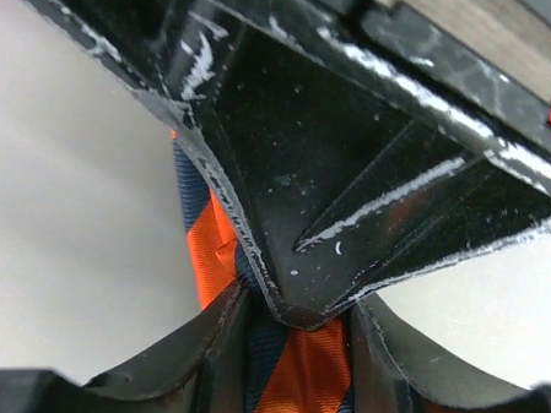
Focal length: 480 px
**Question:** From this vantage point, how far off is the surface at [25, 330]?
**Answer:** 157 millimeters

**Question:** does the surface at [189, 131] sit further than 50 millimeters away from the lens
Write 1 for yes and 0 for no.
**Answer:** 1

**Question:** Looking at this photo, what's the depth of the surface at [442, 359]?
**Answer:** 82 millimeters

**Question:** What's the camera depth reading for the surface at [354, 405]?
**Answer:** 127 millimeters

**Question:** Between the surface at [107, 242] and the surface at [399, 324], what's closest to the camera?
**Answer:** the surface at [399, 324]

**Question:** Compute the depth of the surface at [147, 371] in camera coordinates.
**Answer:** 79 millimeters

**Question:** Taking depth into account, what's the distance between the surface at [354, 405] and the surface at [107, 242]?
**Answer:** 89 millimeters

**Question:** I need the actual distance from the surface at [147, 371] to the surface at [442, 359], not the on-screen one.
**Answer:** 51 millimeters

